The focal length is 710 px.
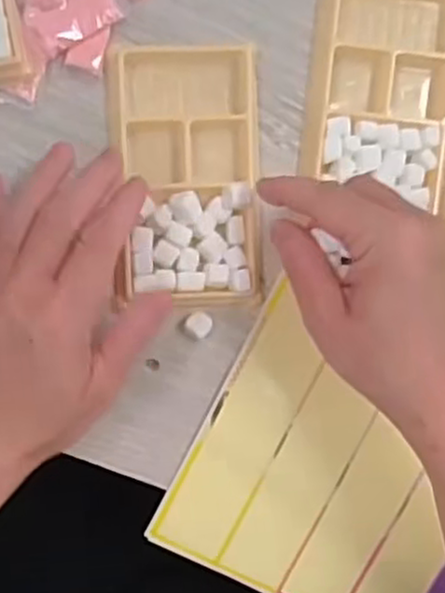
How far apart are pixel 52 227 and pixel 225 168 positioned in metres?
0.11

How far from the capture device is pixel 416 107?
42.1 centimetres

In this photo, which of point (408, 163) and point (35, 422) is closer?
point (35, 422)

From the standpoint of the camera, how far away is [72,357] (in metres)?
0.31

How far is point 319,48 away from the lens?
0.41 metres

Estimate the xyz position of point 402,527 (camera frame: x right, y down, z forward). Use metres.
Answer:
(0.101, 0.132, 0.404)

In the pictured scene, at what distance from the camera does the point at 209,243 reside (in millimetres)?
385

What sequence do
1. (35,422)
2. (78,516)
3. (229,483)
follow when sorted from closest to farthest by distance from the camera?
(35,422) → (229,483) → (78,516)

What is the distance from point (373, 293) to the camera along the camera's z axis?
323mm

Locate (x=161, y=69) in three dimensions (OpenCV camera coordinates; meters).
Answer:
(-0.034, -0.117, 0.397)

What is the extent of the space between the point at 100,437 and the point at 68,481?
0.18m

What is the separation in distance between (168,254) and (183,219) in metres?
0.02

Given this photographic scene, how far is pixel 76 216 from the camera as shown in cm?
32.8

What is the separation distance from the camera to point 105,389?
0.33 metres

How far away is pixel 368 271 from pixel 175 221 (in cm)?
11.0

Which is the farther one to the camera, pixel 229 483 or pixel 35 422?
pixel 229 483

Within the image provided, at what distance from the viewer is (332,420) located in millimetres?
397

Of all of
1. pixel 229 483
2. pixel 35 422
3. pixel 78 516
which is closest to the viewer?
pixel 35 422

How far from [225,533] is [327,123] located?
0.744ft

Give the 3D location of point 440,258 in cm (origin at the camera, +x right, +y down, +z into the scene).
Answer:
(9.0, -1.3, 32.1)

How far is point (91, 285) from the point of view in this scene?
32.2 centimetres

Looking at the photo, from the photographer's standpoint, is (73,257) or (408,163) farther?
(408,163)

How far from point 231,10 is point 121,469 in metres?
0.25
